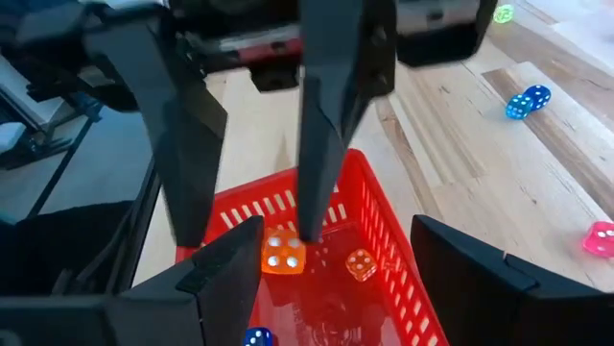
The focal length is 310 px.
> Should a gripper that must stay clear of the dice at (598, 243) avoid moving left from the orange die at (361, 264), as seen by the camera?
no
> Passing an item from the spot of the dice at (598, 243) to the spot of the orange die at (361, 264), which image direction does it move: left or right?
left
